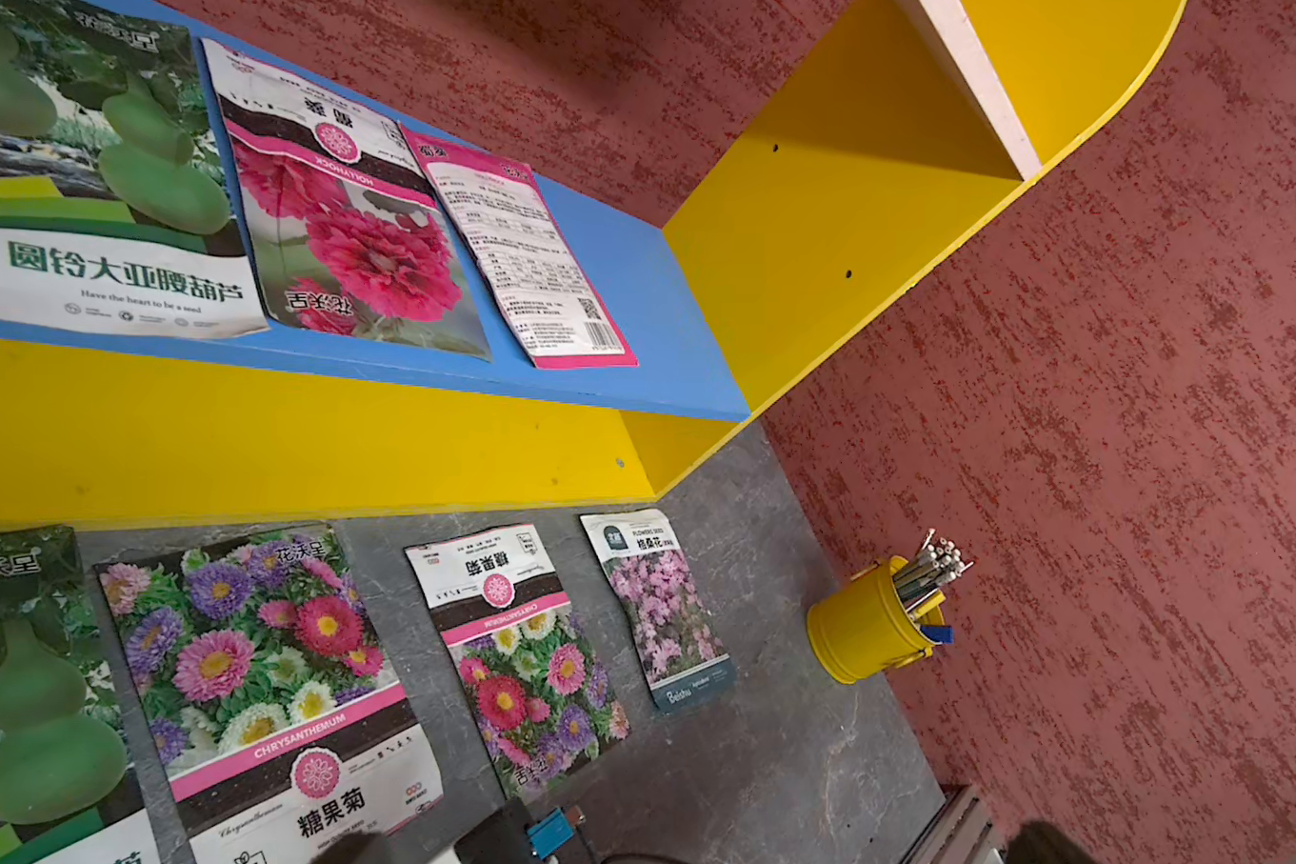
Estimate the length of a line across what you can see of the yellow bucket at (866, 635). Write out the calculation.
Physical size ≈ 10.9 cm
Opposite edges: (811, 642), (904, 609)
Apparent size = √((904 - 811)² + (642 - 609)²) = 99 px
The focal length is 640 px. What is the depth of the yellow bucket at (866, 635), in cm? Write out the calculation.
Distance from the camera = focal length × physical size / apparent size = 640 × 10.9 / 99 = 70.5 cm
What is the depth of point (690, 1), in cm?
59.1
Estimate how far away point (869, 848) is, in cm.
61.0
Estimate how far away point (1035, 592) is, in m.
0.750
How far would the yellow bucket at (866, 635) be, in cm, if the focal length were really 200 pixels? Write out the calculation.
Distance from the camera = focal length × physical size / apparent size = 200 × 10.9 / 99 = 22.0 cm
